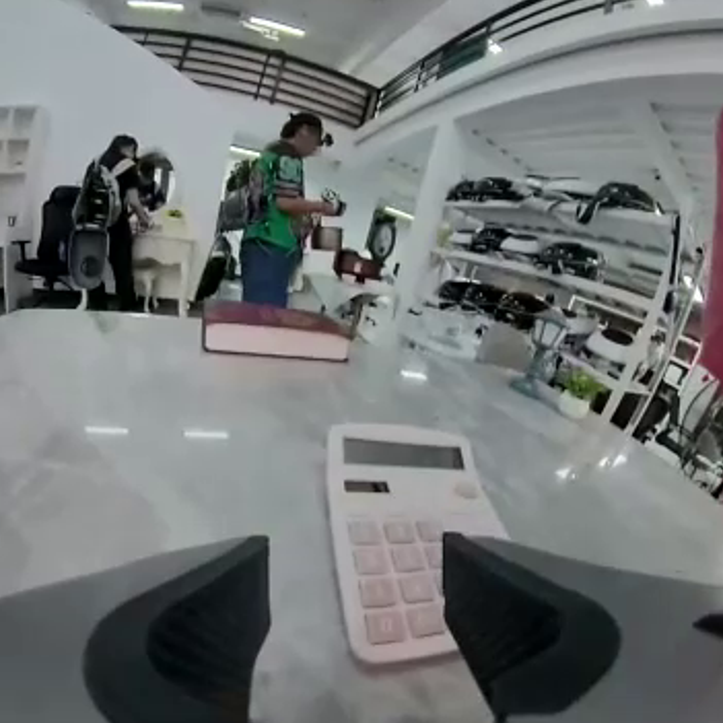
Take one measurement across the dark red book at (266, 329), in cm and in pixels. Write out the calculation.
Real size ≈ 21.4 cm
Opposite edges: (202, 325), (350, 336)
Size in pixels = √((350 - 202)² + (336 - 325)²) = 148 px
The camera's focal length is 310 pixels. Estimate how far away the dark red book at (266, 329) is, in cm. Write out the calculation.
Depth = focal length × real size / size in pixels = 310 × 21.4 / 148 = 44.8 cm
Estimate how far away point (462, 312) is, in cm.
218.7
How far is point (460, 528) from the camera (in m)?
0.183
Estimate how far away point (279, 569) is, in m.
0.151
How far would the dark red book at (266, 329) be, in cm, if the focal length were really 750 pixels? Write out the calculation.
Depth = focal length × real size / size in pixels = 750 × 21.4 / 148 = 108.4 cm
